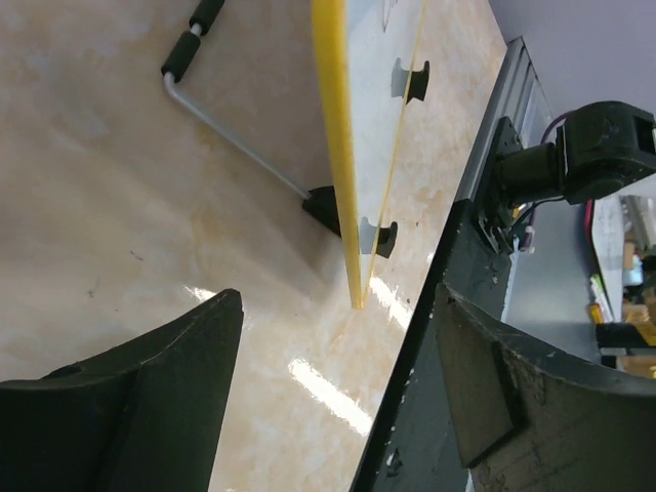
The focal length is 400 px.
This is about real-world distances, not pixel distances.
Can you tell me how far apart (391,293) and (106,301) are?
20.0cm

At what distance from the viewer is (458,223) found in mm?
404

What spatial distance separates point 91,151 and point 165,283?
0.065 meters

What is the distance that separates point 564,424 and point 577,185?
391 millimetres

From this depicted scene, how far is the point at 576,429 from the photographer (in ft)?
0.203

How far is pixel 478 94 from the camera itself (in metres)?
0.487

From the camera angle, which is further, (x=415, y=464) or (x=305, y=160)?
(x=415, y=464)

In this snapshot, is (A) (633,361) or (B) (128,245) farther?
(A) (633,361)

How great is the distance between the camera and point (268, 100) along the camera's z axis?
0.796 ft

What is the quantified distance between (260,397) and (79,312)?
0.327 feet

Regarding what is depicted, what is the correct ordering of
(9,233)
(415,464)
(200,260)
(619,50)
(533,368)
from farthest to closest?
(619,50) > (415,464) > (200,260) > (9,233) > (533,368)

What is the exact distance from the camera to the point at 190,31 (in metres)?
0.206

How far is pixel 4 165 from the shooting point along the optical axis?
147 mm

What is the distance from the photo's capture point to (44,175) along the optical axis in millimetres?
156

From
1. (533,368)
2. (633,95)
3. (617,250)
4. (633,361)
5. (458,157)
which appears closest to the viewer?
(533,368)

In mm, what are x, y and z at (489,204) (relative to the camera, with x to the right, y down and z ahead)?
(172, -47, 440)

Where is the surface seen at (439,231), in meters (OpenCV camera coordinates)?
(0.099, -0.015, 0.375)

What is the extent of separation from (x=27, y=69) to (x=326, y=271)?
0.586 ft

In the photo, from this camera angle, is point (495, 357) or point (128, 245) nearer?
point (495, 357)

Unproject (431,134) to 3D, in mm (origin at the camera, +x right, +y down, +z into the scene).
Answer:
(95, -109, 388)

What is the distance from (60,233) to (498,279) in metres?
0.410

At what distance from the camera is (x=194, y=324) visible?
103 millimetres

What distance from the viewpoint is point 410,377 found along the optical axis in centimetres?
30.9
